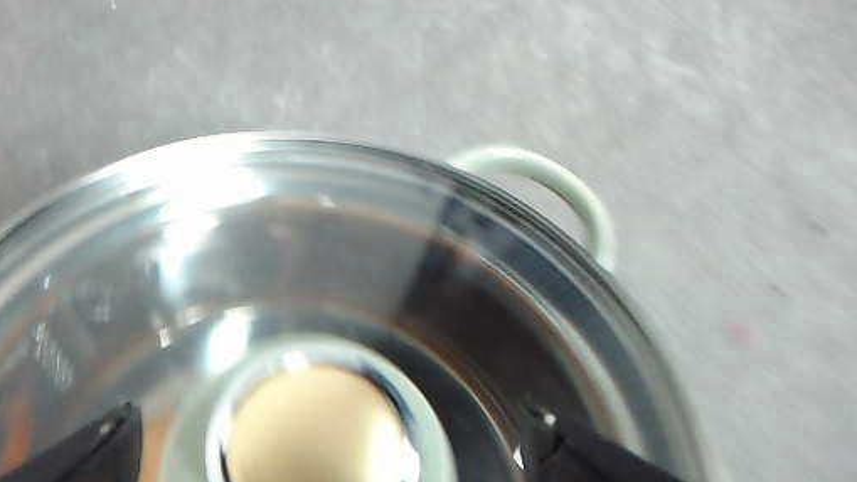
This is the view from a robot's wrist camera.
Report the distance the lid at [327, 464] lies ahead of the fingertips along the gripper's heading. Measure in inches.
0.9 in.
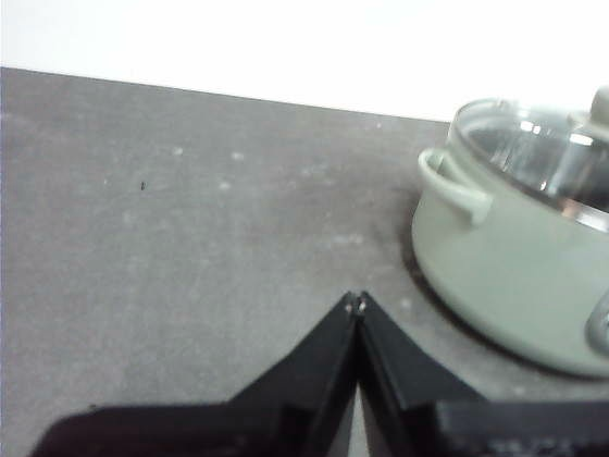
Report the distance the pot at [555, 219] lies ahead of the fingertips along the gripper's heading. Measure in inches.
7.2 in.
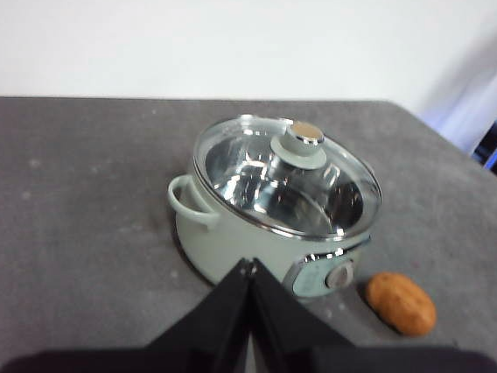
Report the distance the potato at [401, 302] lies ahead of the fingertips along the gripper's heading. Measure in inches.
11.7 in.
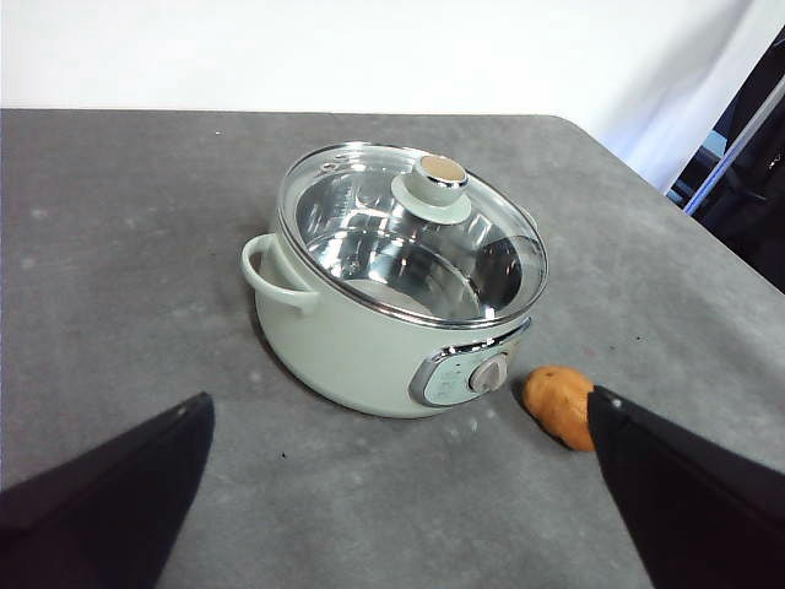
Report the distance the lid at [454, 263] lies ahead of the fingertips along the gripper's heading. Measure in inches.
16.9 in.
